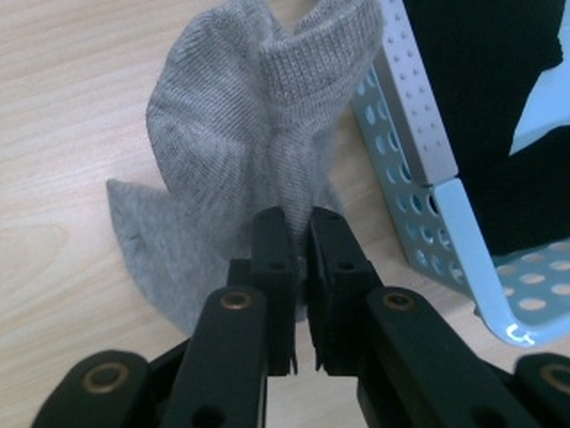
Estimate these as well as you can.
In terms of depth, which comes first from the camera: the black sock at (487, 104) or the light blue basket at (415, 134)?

the light blue basket

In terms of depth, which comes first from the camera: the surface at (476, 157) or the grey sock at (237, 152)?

the grey sock at (237, 152)

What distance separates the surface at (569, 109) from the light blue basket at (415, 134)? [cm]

15.9 cm

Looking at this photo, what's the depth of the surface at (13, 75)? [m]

0.177 m

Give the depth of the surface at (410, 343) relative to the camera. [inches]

2.4 in

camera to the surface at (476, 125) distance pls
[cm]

21.4 cm

